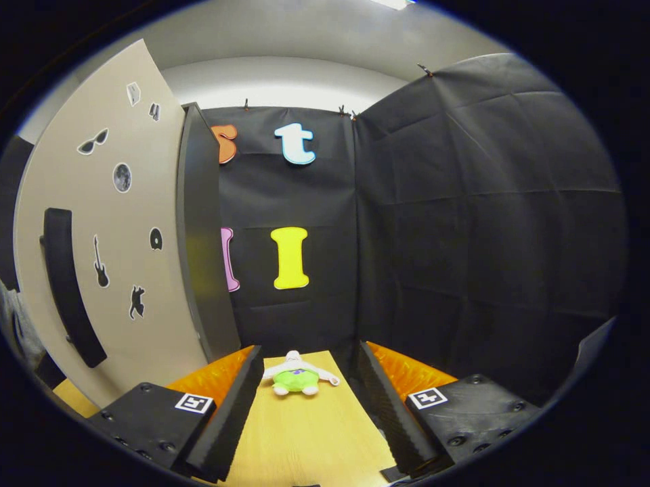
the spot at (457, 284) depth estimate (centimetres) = 51
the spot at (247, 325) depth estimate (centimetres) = 75
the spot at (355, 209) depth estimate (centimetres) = 87
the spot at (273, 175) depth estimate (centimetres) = 77
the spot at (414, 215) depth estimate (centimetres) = 63
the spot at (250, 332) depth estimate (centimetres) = 76
